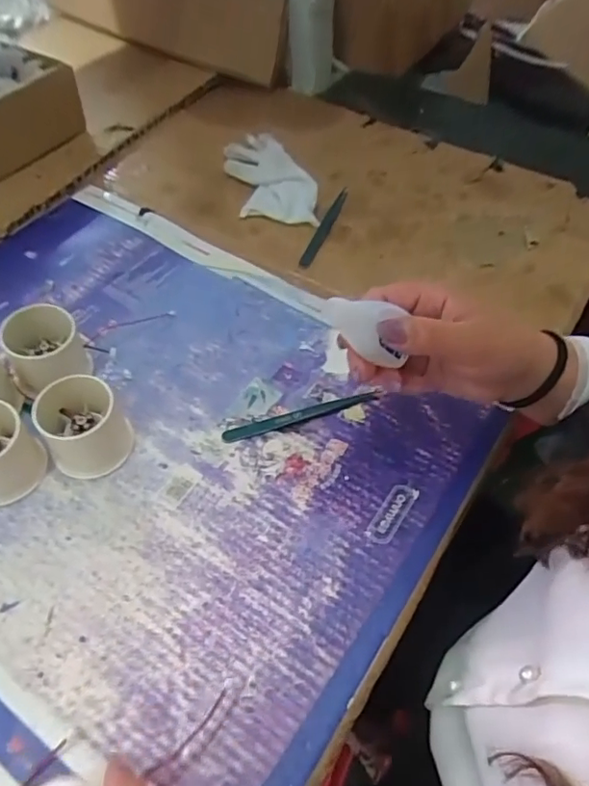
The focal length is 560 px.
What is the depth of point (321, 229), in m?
0.546
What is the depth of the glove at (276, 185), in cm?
57.8
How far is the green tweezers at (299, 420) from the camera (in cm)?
41.9
